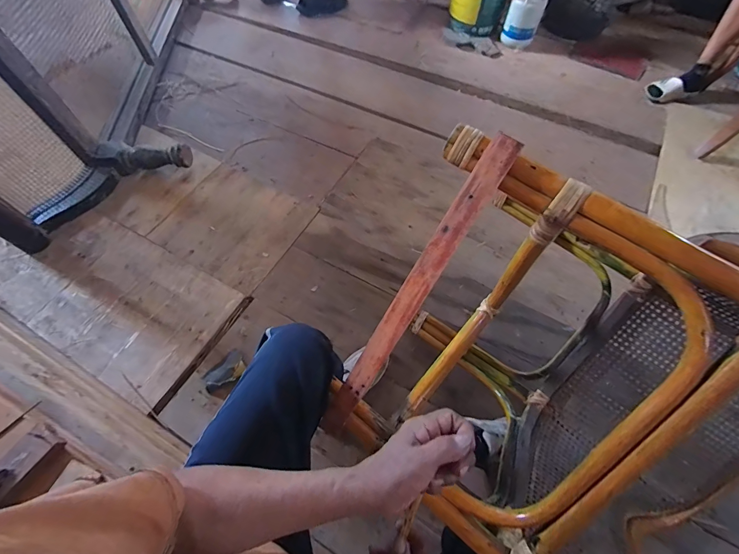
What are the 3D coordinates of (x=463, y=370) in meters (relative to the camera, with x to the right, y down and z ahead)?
(0.246, 0.245, 0.923)

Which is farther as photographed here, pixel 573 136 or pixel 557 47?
pixel 557 47

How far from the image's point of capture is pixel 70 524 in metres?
0.230

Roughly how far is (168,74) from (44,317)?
3.842 feet

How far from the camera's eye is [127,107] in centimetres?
140.1

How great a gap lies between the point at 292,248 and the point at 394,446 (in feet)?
2.886

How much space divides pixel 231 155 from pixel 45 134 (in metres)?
0.561

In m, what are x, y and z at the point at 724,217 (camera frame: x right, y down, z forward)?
(1.173, -0.198, 1.160)

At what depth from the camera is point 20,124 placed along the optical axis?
1.102 m

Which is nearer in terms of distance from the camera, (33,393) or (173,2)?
(33,393)

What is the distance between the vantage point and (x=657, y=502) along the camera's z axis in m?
0.785

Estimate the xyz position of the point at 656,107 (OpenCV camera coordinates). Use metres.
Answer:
(1.227, -0.727, 1.501)

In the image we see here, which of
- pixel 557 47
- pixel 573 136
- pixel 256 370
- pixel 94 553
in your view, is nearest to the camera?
pixel 94 553

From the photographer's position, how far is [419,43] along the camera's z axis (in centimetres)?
169.8

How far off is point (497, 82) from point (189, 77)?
1369mm

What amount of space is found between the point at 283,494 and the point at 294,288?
2.528 ft

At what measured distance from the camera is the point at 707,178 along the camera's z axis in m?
1.279

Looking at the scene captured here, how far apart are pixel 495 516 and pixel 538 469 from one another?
1.080 ft

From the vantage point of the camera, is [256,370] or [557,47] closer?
[256,370]

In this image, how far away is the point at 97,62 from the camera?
1.638m

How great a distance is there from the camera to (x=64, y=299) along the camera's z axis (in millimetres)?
1061

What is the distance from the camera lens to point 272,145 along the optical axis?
1384 millimetres

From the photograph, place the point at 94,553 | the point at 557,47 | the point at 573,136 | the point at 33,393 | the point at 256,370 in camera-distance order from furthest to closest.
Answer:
the point at 557,47, the point at 573,136, the point at 33,393, the point at 256,370, the point at 94,553
